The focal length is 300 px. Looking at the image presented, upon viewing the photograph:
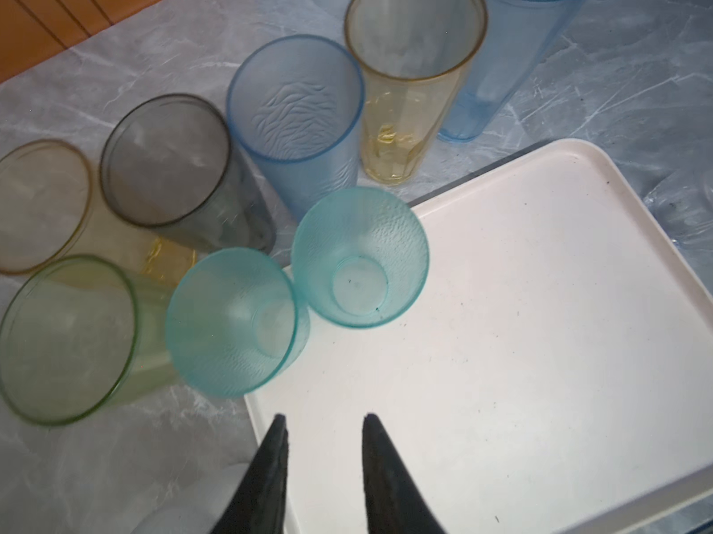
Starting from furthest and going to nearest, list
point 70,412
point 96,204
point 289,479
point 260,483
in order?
point 289,479 > point 96,204 > point 70,412 > point 260,483

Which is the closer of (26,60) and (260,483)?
(260,483)

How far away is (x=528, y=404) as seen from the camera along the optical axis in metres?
0.264

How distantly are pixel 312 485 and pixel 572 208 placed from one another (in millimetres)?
327

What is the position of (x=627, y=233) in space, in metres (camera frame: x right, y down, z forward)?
(0.236, -0.028, 0.292)

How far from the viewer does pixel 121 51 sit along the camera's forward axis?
14.09 inches

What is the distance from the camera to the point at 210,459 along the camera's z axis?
25.8 centimetres

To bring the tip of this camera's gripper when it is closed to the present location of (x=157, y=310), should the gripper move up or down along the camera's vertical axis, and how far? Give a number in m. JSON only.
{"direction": "up", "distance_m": 0.025}

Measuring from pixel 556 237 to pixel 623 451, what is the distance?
16.4 cm

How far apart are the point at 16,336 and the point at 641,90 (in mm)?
541

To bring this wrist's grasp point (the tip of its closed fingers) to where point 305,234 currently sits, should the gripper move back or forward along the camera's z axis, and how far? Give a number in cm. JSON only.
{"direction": "forward", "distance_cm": 8.2}

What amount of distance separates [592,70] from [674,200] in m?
0.142

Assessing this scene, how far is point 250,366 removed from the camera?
0.162 m

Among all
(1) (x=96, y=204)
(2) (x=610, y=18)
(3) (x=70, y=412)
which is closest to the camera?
(3) (x=70, y=412)

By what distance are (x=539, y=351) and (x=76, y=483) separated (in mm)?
430

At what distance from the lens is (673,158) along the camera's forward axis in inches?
12.19

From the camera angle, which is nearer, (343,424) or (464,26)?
(464,26)

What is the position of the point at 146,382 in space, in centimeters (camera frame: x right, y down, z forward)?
(-12.2, 6.3, 16.3)

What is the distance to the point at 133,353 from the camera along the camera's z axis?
142 mm

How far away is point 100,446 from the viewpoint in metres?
0.261

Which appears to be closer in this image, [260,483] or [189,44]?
[260,483]

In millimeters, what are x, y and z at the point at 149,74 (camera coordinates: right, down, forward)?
(-263, -228, 349)

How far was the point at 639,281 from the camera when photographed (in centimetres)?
28.3

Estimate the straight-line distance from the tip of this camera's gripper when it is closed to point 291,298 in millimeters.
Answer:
86

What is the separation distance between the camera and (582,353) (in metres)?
0.272

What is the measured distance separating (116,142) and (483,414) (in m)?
0.327

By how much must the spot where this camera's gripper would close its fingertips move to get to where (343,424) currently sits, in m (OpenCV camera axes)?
(-0.002, 0.078, 0.167)
